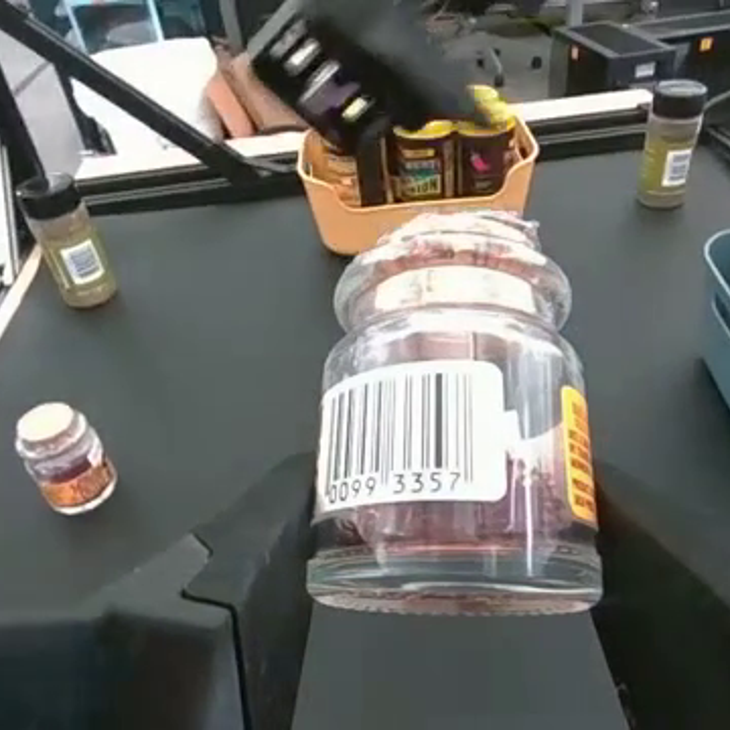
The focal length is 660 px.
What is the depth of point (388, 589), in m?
0.079
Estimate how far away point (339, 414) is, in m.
0.091
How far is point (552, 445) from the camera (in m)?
0.086
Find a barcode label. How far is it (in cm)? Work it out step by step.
Position in the image: (414, 449)
Opposite edges: (402, 366), (414, 499)
Size in the image = √((414 - 402)² + (499 - 366)²) = 134 px
Actual size ≈ 1.8 cm
Distance = focal length × actual size / size in the image = 660 × 1.8 / 134 = 8.9 cm
